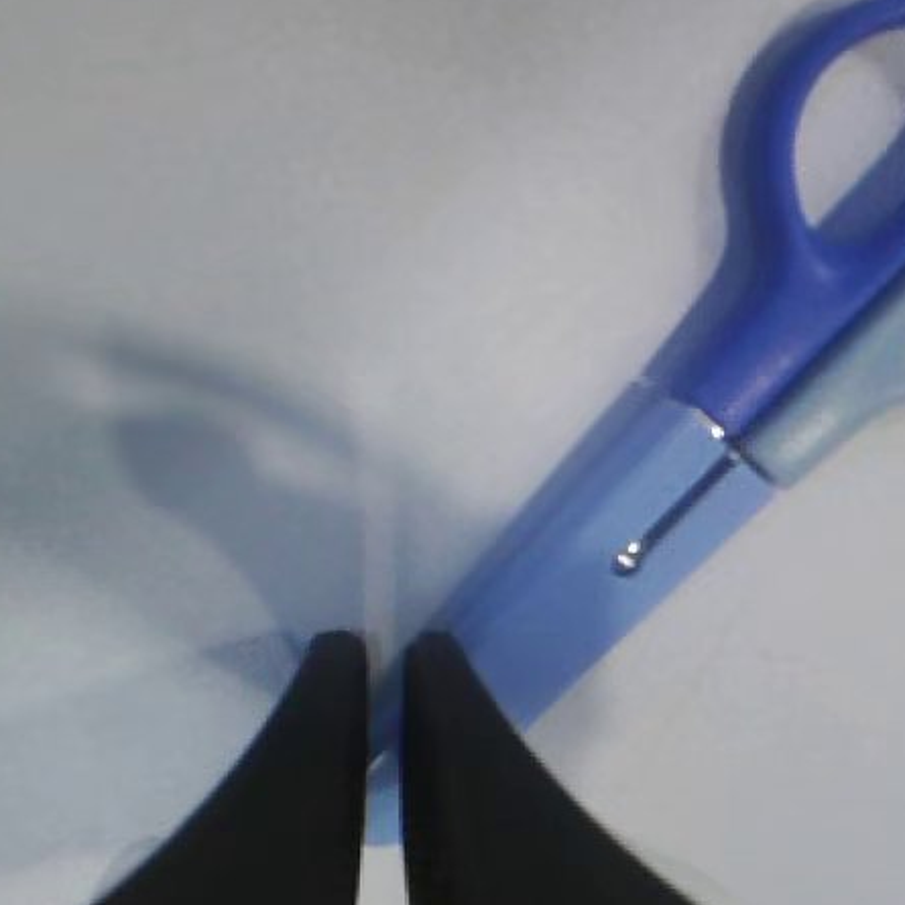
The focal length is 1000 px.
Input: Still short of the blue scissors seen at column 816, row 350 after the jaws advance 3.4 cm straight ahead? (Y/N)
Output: N.
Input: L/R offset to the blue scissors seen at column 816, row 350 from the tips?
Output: Right: 51 mm.
